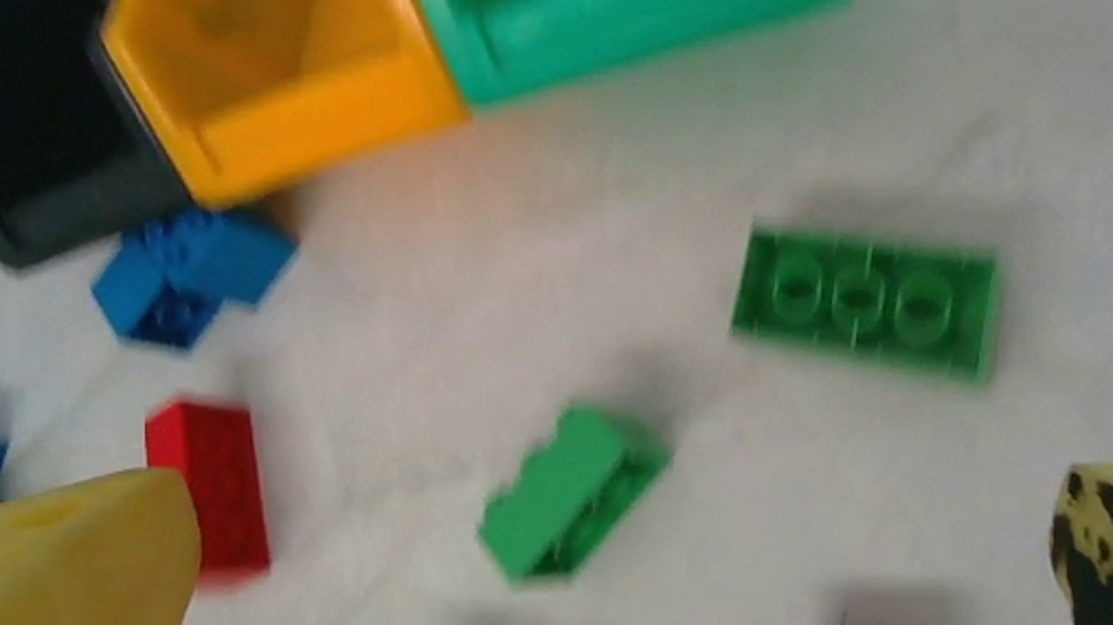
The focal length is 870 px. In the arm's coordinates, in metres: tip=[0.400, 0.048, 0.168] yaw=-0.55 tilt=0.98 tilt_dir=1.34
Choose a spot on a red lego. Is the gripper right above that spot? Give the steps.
Red lego: pixel (196, 437)
Spot straight below the gripper: (878, 562)
Offset right in the picture ~ -0.228 m
Offset up in the picture ~ 0.046 m
Picture right, in the arm's axes = (cos(yaw), sin(yaw)) = (cos(-0.55), sin(-0.55)) = (0.853, -0.523)
Picture up, in the arm's axes = (-sin(yaw), cos(yaw)) = (0.523, 0.853)
Move = offset right * picture right + offset up * picture up = -0.228 * (0.853, -0.523) + 0.046 * (0.523, 0.853) = (-0.170, 0.158) m
Goal = tip + move = (0.400, 0.048) + (-0.170, 0.158) = (0.230, 0.206) m
Distance to move = sqrt((-0.170)**2 + 0.158**2) = 0.232 m
Lined up (within 0.02 m)? 0.232 >= 0.02, so no
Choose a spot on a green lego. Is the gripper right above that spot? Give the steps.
Green lego: pixel (543, 525)
Spot straight below the gripper: (878, 562)
Offset right in the picture ~ -0.080 m
Offset up in the picture ~ 0.011 m
Picture right, in the arm's axes = (cos(yaw), sin(yaw)) = (cos(-0.55), sin(-0.55)) = (0.853, -0.523)
Picture up, in the arm's axes = (-sin(yaw), cos(yaw)) = (0.523, 0.853)
Move = offset right * picture right + offset up * picture up = -0.080 * (0.853, -0.523) + 0.011 * (0.523, 0.853) = (-0.062, 0.051) m
Goal = tip + move = (0.400, 0.048) + (-0.062, 0.051) = (0.338, 0.099) m
Distance to move = sqrt((-0.062)**2 + 0.051**2) = 0.080 m
Lined up (within 0.02 m)? 0.080 >= 0.02, so no
